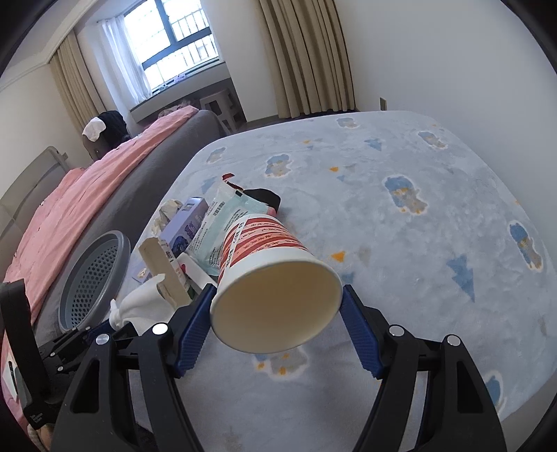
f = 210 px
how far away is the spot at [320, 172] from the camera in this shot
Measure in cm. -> about 34 cm
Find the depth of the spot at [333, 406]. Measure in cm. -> about 13 cm
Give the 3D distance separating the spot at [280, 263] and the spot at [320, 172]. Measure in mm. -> about 279 mm
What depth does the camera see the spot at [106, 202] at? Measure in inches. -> about 20 in
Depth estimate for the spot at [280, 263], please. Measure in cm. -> about 9 cm
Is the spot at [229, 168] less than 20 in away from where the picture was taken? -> yes
